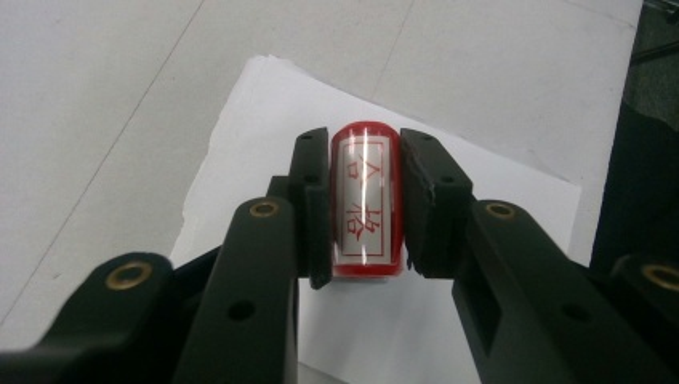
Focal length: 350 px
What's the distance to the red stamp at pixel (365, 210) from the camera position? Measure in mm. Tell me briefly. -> 102 mm from the camera.
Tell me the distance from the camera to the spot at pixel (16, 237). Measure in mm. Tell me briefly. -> Depth: 133 mm.
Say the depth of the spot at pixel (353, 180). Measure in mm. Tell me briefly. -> Depth: 105 mm.
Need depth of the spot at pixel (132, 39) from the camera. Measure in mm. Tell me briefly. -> It's about 156 mm away.
